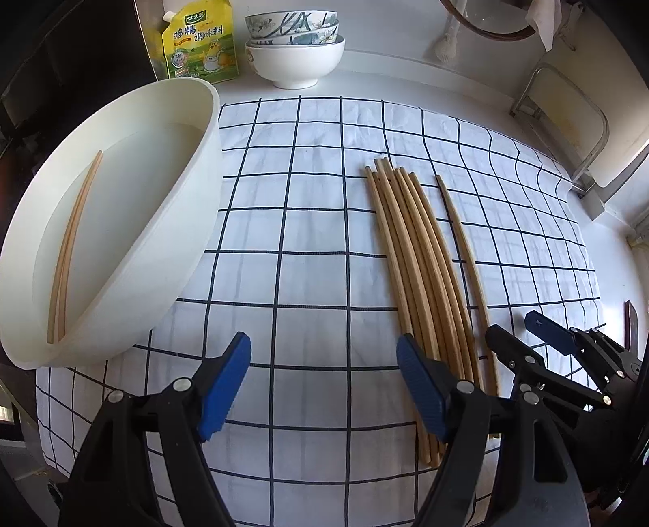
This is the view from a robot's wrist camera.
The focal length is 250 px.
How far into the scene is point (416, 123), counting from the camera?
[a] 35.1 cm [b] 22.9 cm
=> b
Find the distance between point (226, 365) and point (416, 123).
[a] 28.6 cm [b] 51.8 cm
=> a
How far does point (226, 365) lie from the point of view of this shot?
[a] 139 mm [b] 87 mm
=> b
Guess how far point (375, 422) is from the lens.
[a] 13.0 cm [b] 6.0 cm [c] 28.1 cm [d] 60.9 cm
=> a
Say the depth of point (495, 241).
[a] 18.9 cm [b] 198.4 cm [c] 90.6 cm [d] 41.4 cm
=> a
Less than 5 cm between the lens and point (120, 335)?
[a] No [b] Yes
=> a
